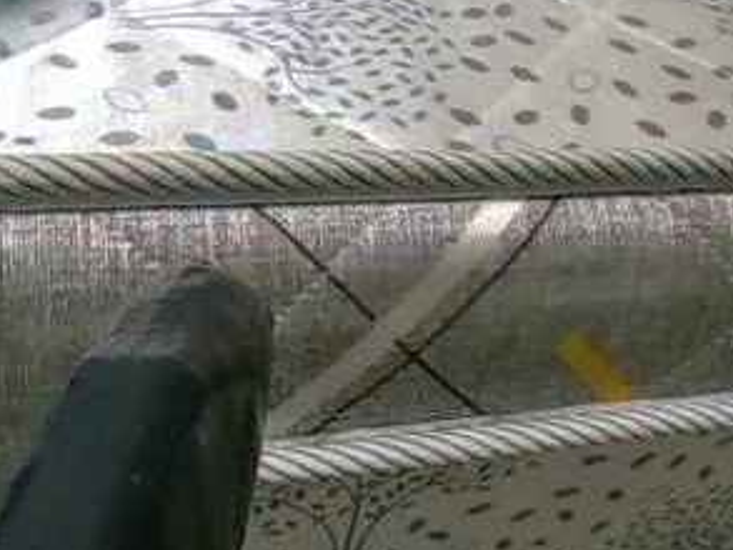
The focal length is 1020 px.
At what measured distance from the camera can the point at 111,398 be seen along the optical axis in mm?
73

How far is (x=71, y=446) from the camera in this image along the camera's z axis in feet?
0.225

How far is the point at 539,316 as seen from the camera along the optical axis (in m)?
0.263

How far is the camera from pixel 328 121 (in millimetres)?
263

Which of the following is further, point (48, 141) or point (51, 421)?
point (48, 141)

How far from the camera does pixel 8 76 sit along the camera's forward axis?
0.255m

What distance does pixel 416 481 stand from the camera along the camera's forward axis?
0.946 ft

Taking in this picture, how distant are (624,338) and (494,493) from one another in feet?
0.213

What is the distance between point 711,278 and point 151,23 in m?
0.171

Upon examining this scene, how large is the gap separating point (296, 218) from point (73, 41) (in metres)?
0.083

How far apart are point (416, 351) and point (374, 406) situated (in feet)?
0.063

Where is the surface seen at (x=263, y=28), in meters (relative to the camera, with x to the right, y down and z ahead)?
(-0.029, -0.070, 0.288)

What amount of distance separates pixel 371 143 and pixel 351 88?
0.077 feet

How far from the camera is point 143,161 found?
0.238 meters

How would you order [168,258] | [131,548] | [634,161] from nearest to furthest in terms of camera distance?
[131,548] < [168,258] < [634,161]

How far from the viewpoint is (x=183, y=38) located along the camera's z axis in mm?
279

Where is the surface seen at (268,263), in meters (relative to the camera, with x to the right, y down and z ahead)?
(-0.023, -0.003, 0.240)

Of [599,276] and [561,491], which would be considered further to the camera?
[561,491]

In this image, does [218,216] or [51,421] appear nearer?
[51,421]

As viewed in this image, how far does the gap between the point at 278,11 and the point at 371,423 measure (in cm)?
12.3

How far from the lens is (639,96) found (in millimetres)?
295

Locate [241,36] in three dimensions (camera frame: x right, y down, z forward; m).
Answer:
(-0.034, -0.067, 0.283)

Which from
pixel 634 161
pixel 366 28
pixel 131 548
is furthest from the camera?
pixel 366 28
